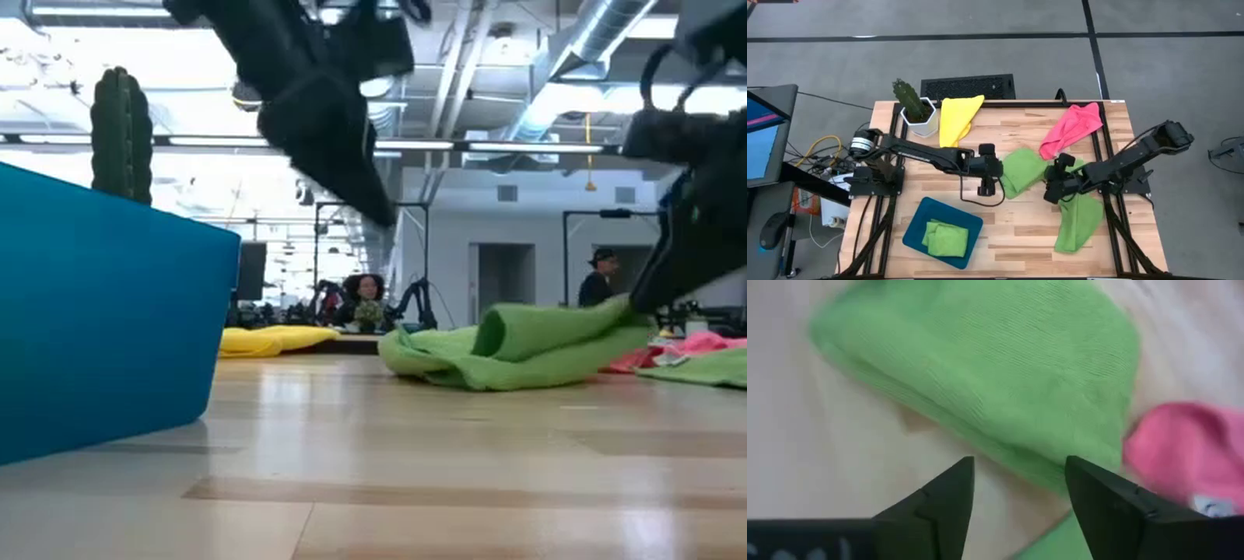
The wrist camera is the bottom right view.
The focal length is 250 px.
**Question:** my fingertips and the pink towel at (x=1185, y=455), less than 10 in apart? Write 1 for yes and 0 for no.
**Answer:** 1

